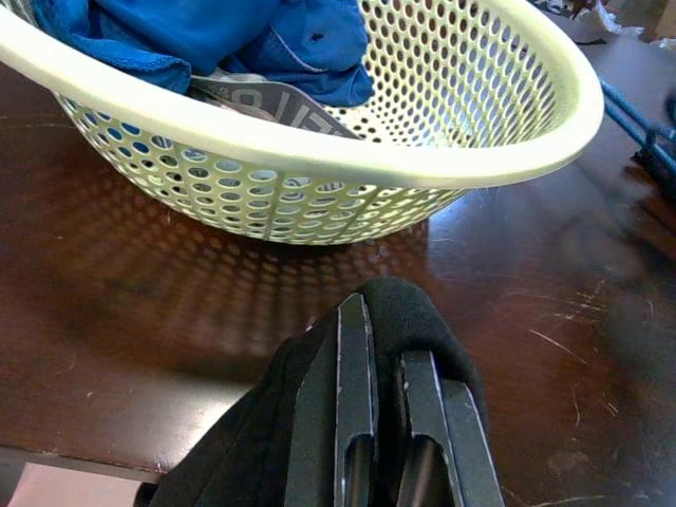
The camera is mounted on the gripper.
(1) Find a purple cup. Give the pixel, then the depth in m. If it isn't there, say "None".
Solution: None
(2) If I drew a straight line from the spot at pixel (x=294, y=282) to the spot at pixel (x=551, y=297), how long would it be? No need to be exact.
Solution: Around 0.15m
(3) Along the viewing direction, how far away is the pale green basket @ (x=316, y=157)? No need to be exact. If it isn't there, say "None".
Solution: Around 0.11m
